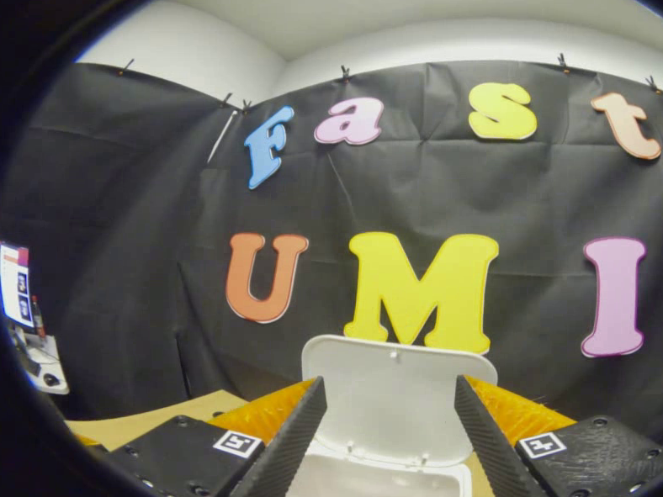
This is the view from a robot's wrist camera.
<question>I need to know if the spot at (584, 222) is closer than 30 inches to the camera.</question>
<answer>Yes.</answer>
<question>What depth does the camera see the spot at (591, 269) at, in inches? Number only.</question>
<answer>13.9</answer>
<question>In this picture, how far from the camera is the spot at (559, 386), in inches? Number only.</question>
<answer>13.2</answer>
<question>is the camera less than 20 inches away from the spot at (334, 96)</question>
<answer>No.</answer>
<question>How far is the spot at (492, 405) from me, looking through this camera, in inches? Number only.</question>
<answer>3.4</answer>
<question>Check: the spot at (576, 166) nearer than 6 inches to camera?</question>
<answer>No.</answer>
